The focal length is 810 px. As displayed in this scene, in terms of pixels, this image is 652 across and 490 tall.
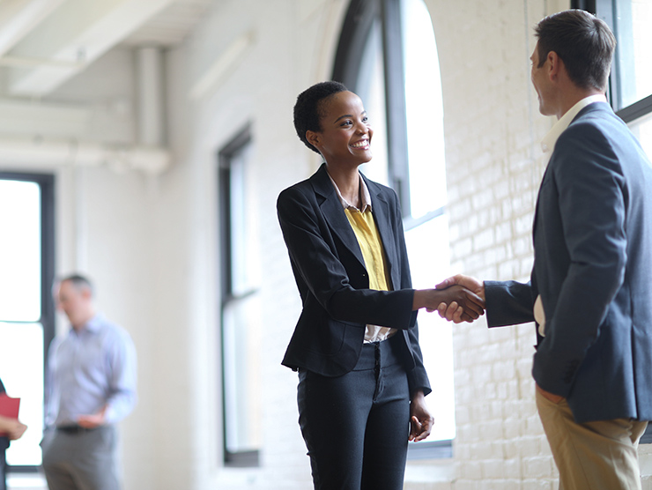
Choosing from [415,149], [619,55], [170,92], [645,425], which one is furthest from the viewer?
[170,92]

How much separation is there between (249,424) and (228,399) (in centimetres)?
39

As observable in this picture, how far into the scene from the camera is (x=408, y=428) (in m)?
2.16

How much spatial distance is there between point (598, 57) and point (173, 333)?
635cm

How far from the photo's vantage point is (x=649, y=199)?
69.6 inches

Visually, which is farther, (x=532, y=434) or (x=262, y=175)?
(x=262, y=175)

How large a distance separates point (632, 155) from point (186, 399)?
6.20 meters

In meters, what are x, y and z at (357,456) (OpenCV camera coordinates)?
(0.08, 0.53, 2.02)

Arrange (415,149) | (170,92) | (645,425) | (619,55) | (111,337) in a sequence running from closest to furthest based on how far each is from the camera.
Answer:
(645,425)
(619,55)
(415,149)
(111,337)
(170,92)

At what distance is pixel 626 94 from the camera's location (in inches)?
119

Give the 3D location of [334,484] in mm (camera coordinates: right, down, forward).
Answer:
(21, 587, 1992)

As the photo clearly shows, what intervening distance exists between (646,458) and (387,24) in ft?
9.51

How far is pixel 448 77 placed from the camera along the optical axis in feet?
12.8

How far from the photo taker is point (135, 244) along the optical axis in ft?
26.5

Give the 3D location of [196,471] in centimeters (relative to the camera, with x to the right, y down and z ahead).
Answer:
(-113, 199, 713)

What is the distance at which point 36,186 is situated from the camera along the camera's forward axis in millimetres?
7953

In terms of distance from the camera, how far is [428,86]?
4465 mm

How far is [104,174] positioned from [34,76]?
1.27m

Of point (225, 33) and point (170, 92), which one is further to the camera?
point (170, 92)

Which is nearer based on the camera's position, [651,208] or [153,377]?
[651,208]

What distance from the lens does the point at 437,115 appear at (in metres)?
4.39

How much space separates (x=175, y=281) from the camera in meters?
7.74

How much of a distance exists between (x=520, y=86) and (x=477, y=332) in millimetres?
1073
